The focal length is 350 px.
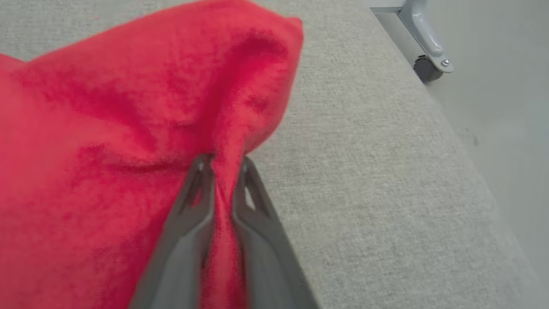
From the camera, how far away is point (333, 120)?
0.231 metres

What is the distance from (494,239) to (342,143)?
9.8 centimetres

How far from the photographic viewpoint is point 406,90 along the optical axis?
0.884ft

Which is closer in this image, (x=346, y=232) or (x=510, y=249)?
(x=346, y=232)

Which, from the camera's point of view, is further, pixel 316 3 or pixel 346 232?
pixel 316 3

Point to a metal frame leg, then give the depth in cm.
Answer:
(424, 42), 85.8 cm

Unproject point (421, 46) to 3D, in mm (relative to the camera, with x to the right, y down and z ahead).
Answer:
(342, -255, 871)

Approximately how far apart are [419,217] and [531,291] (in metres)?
0.067

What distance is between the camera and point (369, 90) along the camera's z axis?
0.258m

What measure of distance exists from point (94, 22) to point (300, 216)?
0.184m

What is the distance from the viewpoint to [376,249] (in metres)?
0.192

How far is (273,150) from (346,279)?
7.6 centimetres

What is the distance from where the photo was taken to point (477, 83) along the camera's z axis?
842mm

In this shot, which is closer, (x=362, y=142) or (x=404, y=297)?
(x=404, y=297)

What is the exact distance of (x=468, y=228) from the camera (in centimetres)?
21.8

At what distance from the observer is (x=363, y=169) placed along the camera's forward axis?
0.713ft

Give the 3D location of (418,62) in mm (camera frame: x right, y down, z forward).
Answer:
(330, -214, 860)

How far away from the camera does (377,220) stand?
202 mm
